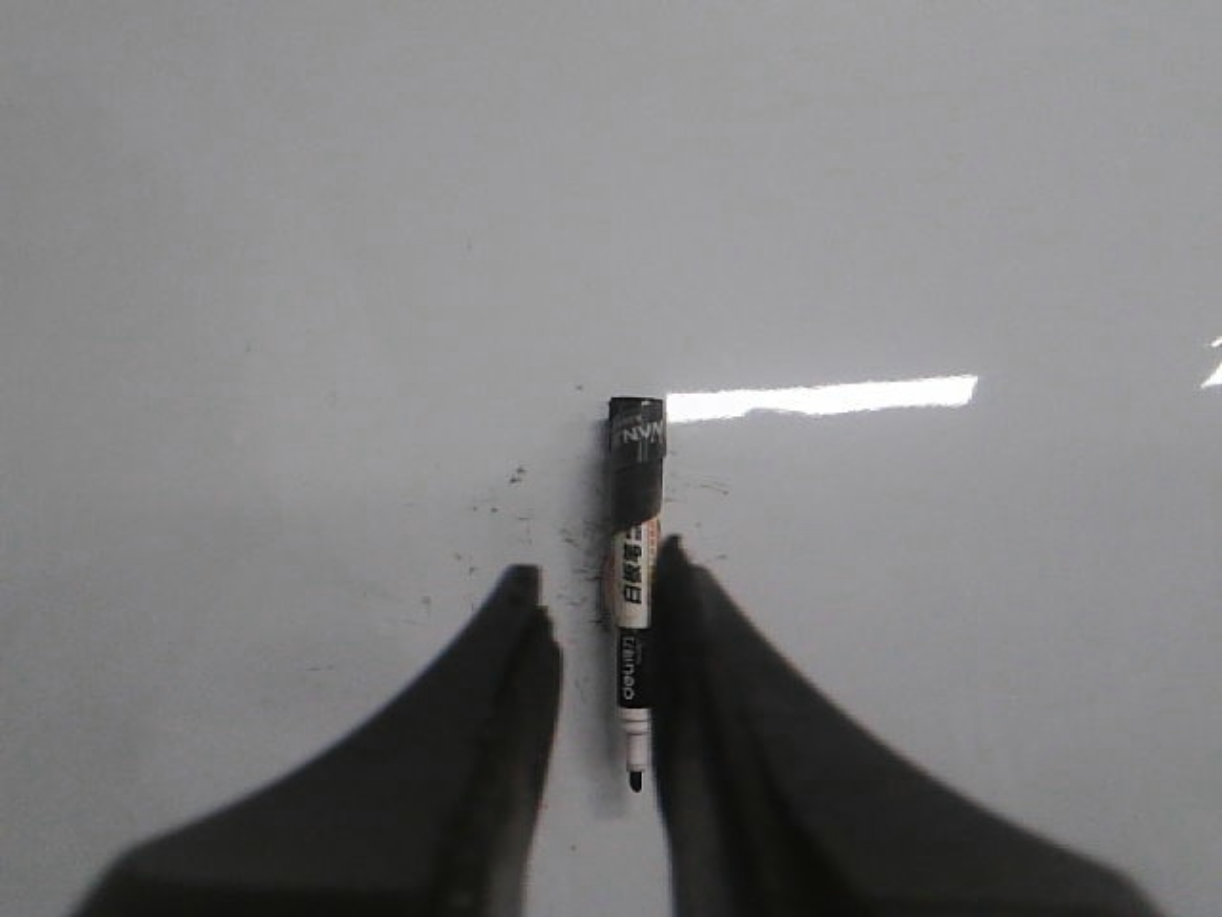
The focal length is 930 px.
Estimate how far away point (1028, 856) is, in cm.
6.1
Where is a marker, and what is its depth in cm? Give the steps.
Pixel: (638, 419)
Edges: (633, 789), (638, 398)
Size in pixels = √((638 − 633)² + (789 − 398)²) = 391 px
True size ≈ 15.0 cm
Depth = focal length × true size ÷ size in pixels = 930 × 15.0 ÷ 391 = 35.7 cm
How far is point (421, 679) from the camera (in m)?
0.092
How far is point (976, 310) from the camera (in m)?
0.366
